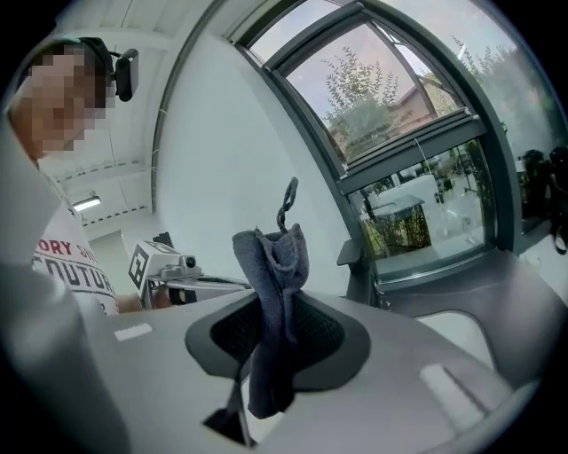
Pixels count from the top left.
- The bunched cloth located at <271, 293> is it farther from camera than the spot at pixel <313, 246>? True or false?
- false
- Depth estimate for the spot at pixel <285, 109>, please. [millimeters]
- 514 mm
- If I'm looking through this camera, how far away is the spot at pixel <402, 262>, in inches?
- 23.6 in
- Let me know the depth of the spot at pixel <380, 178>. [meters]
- 0.458 m
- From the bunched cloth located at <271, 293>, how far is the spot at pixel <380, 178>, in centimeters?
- 59.9 cm
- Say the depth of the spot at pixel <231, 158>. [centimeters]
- 52.4 cm
